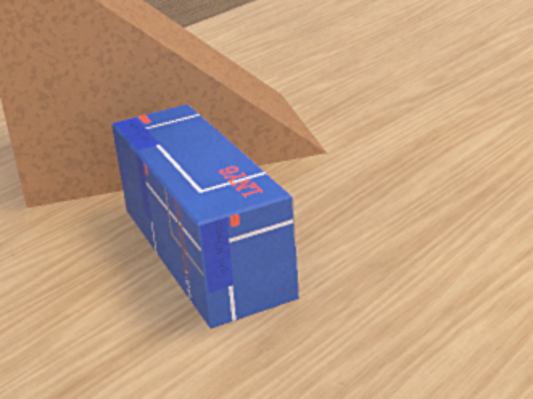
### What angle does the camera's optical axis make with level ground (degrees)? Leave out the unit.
29

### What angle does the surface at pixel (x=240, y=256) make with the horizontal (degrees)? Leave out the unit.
90

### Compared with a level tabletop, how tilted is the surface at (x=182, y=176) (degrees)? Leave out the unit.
0

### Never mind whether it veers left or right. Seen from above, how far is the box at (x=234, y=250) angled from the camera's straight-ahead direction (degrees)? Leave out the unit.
24

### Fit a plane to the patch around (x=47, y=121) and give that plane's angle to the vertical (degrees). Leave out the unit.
0

